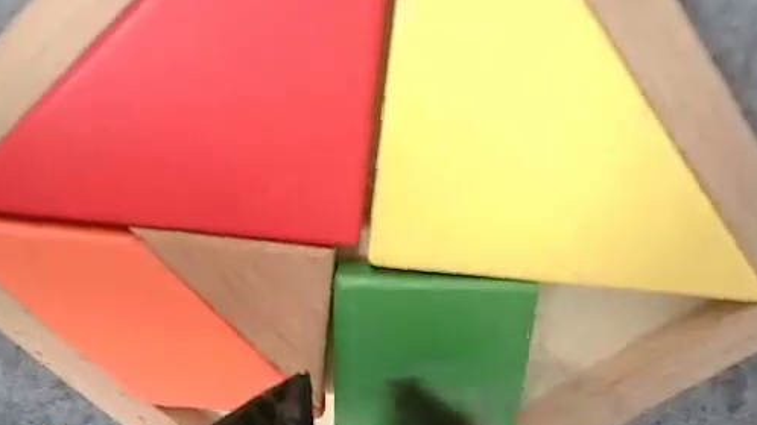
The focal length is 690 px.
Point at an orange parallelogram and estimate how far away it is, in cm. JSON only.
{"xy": [117, 292], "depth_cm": 12.3}
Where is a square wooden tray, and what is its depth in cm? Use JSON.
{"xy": [38, 85], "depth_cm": 10.6}
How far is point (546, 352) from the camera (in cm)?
13.5
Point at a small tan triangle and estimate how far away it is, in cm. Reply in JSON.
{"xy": [251, 292], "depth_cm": 12.2}
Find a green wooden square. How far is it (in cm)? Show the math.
Location: (435, 343)
Opposite edges: (331, 345), (526, 362)
Apparent size = √((526 − 331)² + (362 − 345)²) = 196 px
True size ≈ 3.6 cm
Depth = focal length × true size ÷ apparent size = 690 × 3.6 ÷ 196 = 12.7 cm
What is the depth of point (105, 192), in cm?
11.3
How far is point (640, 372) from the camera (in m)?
0.13
